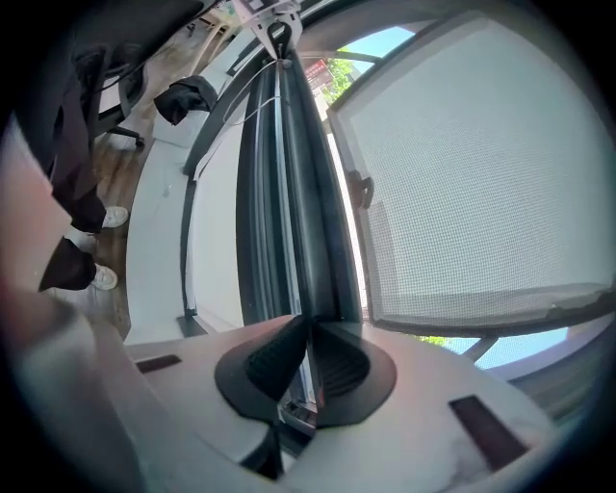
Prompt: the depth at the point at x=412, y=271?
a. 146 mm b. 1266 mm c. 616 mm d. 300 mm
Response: d

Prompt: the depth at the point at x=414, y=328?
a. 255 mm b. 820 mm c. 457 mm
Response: a

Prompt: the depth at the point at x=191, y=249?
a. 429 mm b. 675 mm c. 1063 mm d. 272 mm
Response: b

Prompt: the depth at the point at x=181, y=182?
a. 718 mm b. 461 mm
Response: a

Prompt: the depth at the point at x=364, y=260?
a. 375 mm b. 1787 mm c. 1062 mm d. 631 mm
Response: a

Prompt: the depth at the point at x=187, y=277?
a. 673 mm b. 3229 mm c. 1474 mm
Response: a

